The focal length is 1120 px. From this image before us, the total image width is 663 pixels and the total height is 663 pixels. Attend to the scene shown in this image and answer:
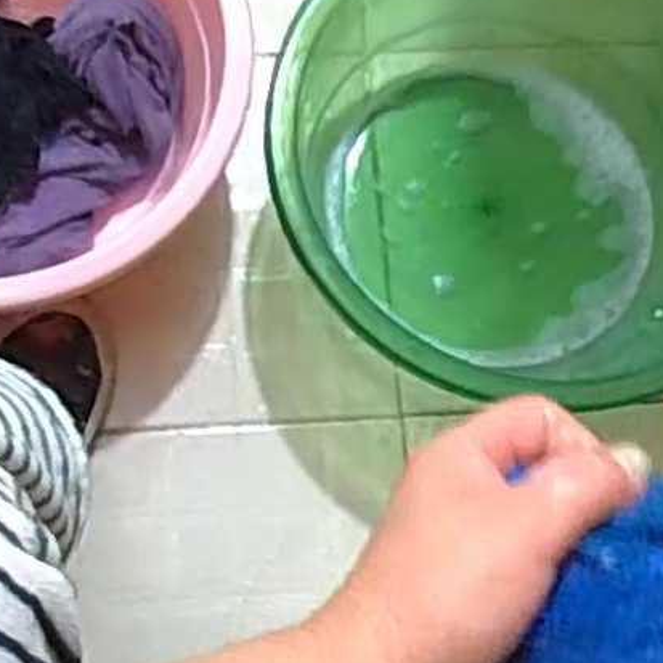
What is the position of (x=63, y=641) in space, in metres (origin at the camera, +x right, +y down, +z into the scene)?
(-0.093, 0.108, 0.385)

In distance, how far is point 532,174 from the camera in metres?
0.886

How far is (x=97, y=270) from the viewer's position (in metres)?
0.730

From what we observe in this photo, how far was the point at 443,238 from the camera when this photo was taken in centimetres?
86.2

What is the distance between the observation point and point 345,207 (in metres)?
0.862

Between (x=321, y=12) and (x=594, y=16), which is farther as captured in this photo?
(x=594, y=16)

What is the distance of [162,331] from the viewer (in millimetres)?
826

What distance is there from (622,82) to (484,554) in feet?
2.150

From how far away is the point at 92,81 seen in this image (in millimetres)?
770

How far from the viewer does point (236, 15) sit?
0.733 meters

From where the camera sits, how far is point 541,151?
893 mm

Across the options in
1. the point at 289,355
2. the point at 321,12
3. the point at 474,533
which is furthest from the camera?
the point at 289,355

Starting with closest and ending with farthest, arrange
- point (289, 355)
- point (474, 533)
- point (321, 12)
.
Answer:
point (474, 533) → point (321, 12) → point (289, 355)

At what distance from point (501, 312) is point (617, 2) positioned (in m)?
0.249

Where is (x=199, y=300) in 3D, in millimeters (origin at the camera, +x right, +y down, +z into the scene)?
(-100, -23, 841)

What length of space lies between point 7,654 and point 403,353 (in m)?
0.395

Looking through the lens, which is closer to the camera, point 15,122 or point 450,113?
point 15,122

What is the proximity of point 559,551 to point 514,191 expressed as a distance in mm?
592

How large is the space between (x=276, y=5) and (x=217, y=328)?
27.3 centimetres

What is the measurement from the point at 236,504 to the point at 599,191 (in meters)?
0.375

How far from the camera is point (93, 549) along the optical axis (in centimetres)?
76.8

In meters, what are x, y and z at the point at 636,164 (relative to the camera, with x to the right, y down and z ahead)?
(0.239, -0.131, 0.892)

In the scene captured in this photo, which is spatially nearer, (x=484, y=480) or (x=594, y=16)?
(x=484, y=480)
